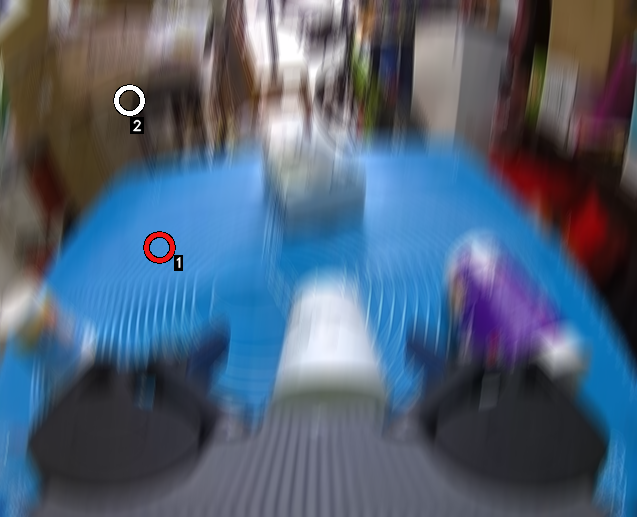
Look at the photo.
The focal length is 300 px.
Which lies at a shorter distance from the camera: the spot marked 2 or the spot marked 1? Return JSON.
{"estimate": "spot marked 1"}
